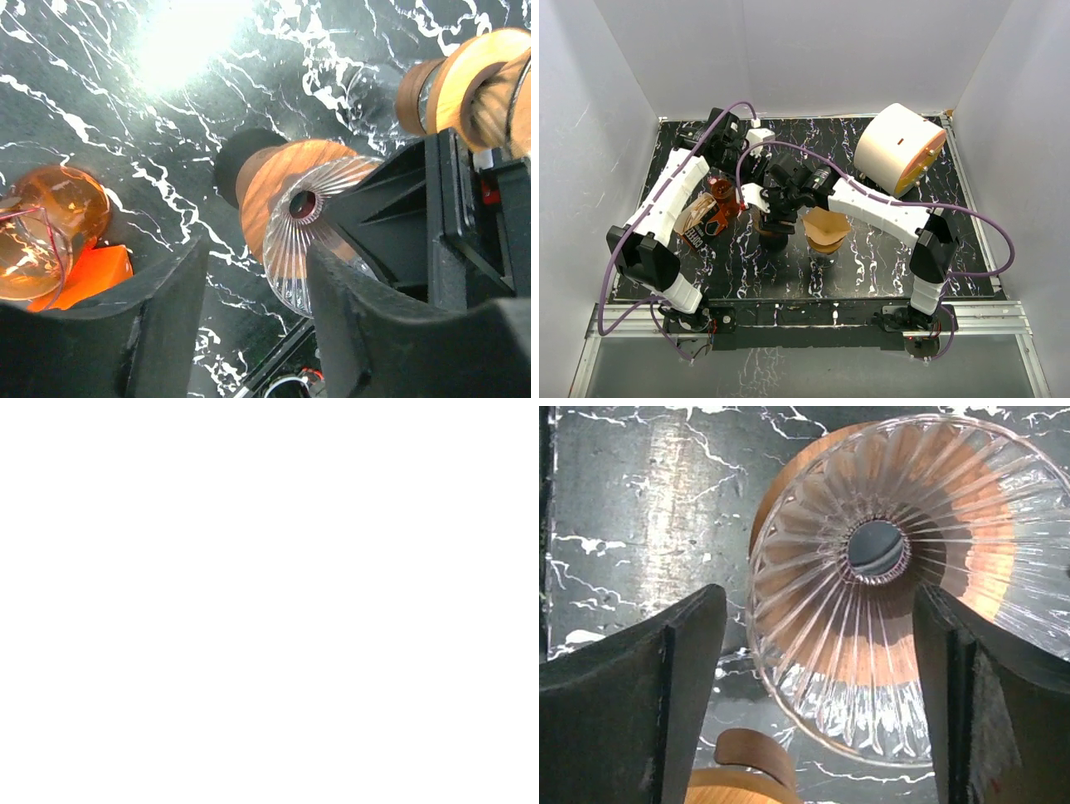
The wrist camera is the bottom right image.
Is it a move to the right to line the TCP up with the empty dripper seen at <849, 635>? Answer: Yes.
